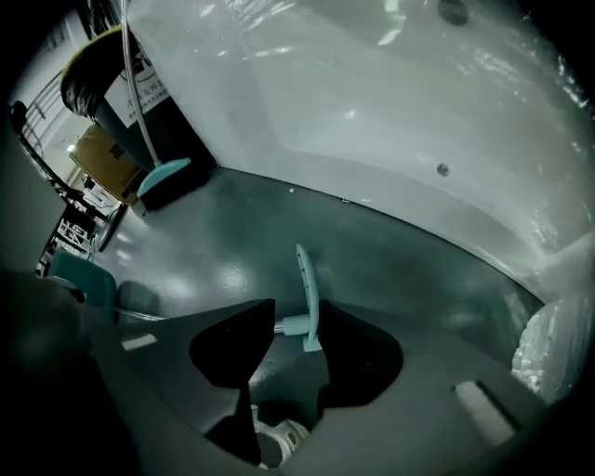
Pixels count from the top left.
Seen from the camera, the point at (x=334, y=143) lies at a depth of 157 millimeters.
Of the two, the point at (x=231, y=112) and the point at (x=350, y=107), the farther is the point at (x=231, y=112).
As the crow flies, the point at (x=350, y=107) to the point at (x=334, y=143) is 51 millimeters.
